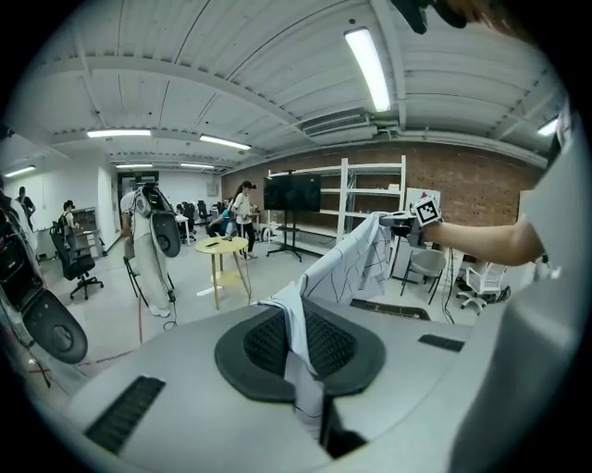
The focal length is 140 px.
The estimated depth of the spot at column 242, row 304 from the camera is 148 centimetres.
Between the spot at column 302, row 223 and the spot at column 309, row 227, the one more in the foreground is the spot at column 309, row 227.
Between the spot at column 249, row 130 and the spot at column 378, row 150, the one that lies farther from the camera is the spot at column 249, row 130.
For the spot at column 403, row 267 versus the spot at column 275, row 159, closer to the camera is the spot at column 403, row 267.
